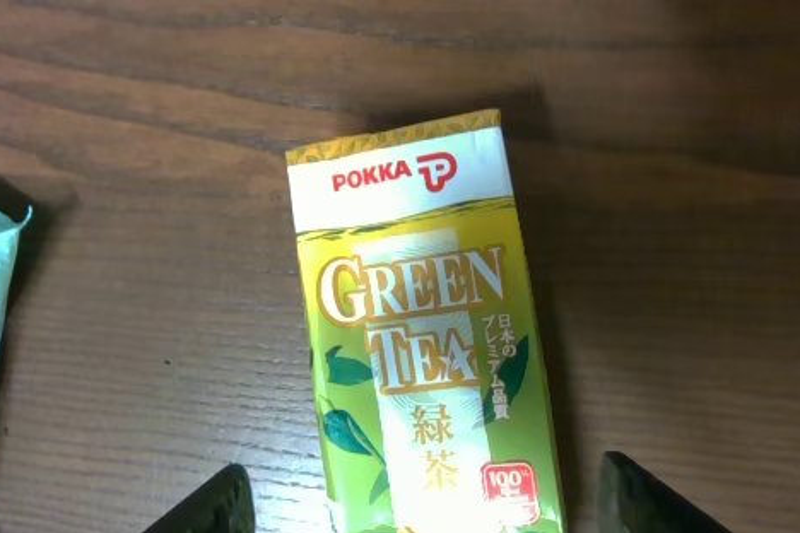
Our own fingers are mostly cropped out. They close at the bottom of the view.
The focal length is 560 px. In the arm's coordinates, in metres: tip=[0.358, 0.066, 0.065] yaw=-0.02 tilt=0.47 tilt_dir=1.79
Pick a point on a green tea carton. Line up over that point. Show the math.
Green tea carton: at (428, 366)
Where the gripper would land: (431, 456)
Error right in the image ≈ -0.001 m
Error up in the image ≈ 0.021 m
Image right, in the arm's axes = (cos(yaw), sin(yaw)) = (cos(-0.02), sin(-0.02)) = (1.000, -0.020)
Image up, in the arm's axes = (-sin(yaw), cos(yaw)) = (0.020, 1.000)
Move = error right · image right + error up · image up = -0.001 · (1.000, -0.020) + 0.021 · (0.020, 1.000) = (-0.001, 0.021) m
Target = tip + move = (0.358, 0.066) + (-0.001, 0.021) = (0.357, 0.087) m
Distance to move = √((-0.001)² + 0.021²) = 0.021 m
Already lined up (within 0.02 m)? 0.021 ≥ 0.02, so no
